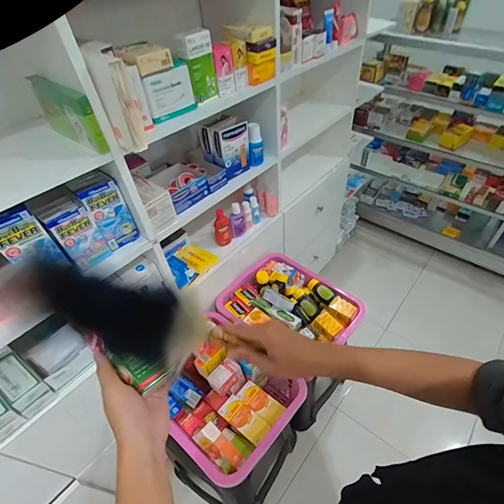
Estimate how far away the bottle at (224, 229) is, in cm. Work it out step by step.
Edge pixels: (220, 208), (225, 246)
Real size ~ 12.2 cm
Size in pixels = sqrt((225 - 220)**2 + (246 - 208)**2) = 38 px
Focal length ~ 310 px
Distance from the camera = focal length * real size / size in pixels = 310 * 12.2 / 38 = 99.5 cm
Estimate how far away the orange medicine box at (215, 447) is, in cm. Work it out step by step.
Edge pixels: (200, 428), (237, 469)
Real size ~ 13.6 cm
Size in pixels = sqrt((237 - 200)**2 + (469 - 428)**2) = 55 px
Distance from the camera = focal length * real size / size in pixels = 310 * 13.6 / 55 = 76.7 cm
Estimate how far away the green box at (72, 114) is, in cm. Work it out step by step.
Edge pixels: (26, 77), (108, 152)
Real size ~ 19.7 cm
Size in pixels = sqrt((108 - 26)**2 + (152 - 77)**2) = 111 px
Distance from the camera = focal length * real size / size in pixels = 310 * 19.7 / 111 = 55.0 cm
